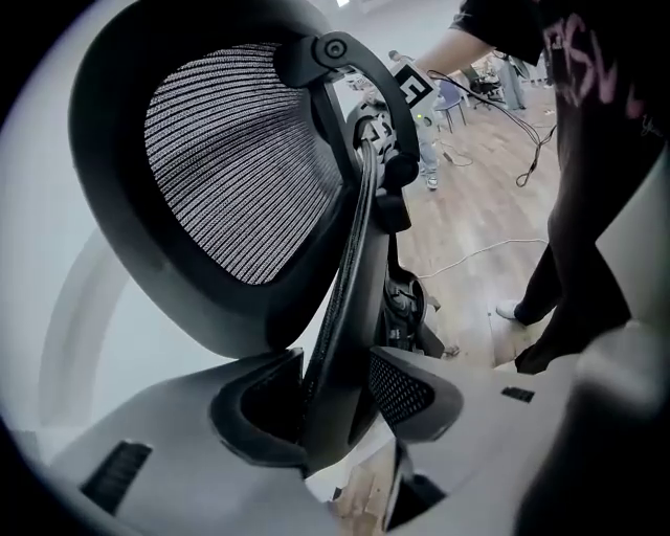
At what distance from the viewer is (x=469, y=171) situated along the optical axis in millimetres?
1158

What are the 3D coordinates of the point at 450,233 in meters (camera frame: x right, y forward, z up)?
(0.891, 1.061, 0.268)

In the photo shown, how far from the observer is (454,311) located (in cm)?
81.9

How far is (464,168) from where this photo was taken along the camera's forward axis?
1.212 meters

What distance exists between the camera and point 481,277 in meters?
0.796

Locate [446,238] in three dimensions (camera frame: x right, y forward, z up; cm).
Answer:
(85.4, 107.0, 23.4)

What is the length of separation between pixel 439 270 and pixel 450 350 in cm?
53.2

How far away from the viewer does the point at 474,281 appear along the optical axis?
0.816 m

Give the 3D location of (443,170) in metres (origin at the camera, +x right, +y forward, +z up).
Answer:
(1.168, 1.366, 1.074)

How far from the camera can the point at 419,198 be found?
1.399 meters

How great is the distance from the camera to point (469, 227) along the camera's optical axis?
38.56 inches

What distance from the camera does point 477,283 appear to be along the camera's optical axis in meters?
0.798

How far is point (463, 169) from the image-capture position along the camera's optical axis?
3.986 ft

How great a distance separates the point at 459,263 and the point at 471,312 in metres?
0.350
